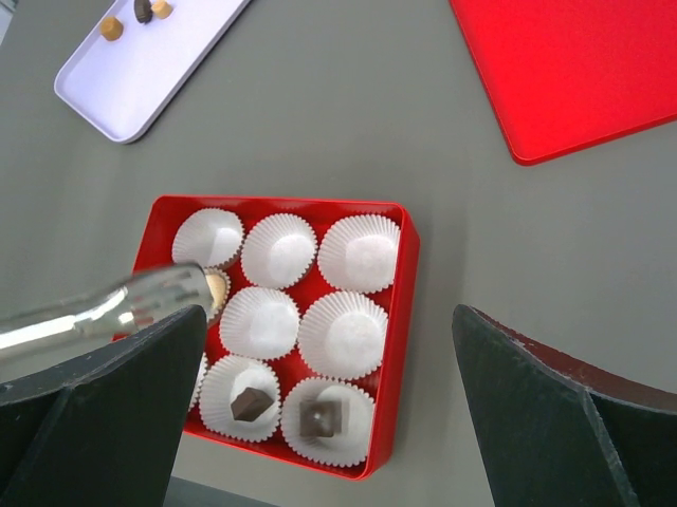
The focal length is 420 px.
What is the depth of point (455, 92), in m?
0.394
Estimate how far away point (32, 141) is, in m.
0.593
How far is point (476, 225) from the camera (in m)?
0.352
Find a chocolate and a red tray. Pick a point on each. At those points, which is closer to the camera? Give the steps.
Chocolate: at (252, 401), depth ~ 34.1 cm
Red tray: at (170, 210), depth ~ 40.8 cm
Depths: 34.1 < 40.8
Closer to the camera: chocolate
